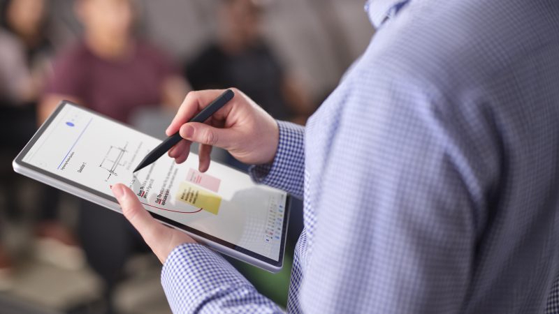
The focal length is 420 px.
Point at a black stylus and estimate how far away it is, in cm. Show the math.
Location: (177, 135)
Endpoints: (134, 172), (232, 91)
Size in pixels = √((232 - 134)² + (172 - 91)²) = 127 px
Real size ≈ 12.7 cm
Depth = focal length · real size / size in pixels = 420 · 12.7 / 127 = 42.0 cm
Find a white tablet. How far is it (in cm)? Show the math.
Location: (158, 185)
Endpoints: (36, 135), (284, 235)
Size in pixels = √((284 - 36)² + (235 - 135)²) = 267 px
Real size ≈ 26.1 cm
Depth = focal length · real size / size in pixels = 420 · 26.1 / 267 = 41.1 cm
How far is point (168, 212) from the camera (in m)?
0.391
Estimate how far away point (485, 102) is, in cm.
26.9
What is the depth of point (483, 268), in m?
0.301
